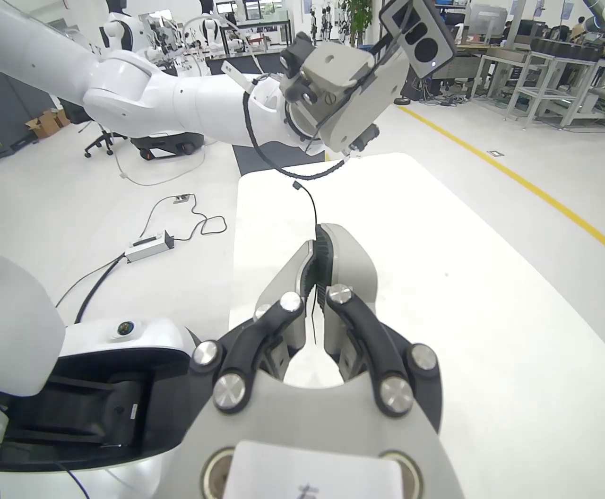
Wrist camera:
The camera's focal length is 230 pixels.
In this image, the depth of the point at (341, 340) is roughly 3.3 in.
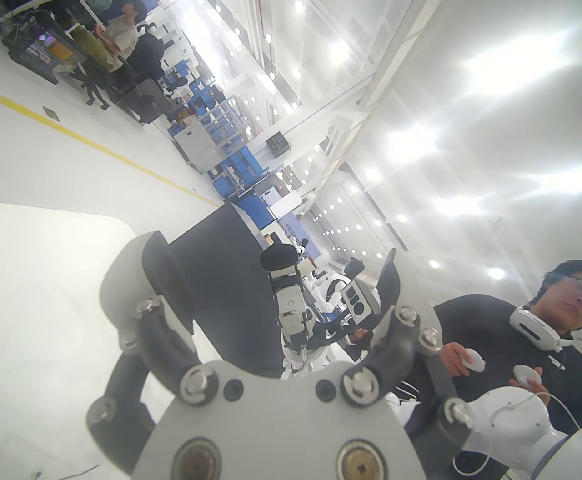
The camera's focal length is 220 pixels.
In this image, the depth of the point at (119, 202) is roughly 73.9 in.
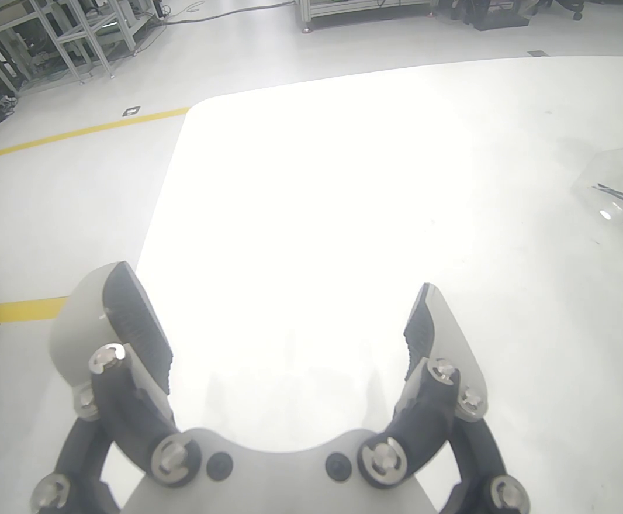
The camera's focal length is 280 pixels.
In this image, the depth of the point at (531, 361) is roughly 7.9 in.
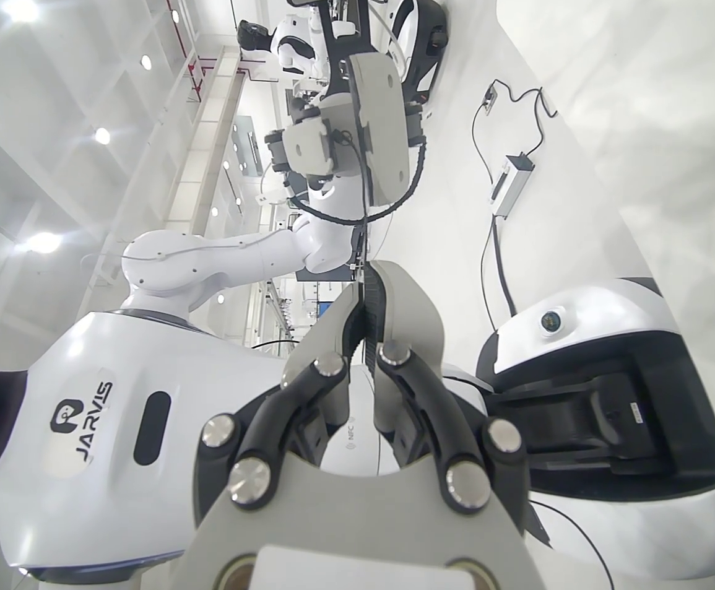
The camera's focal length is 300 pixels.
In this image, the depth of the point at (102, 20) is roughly 123.4 in.
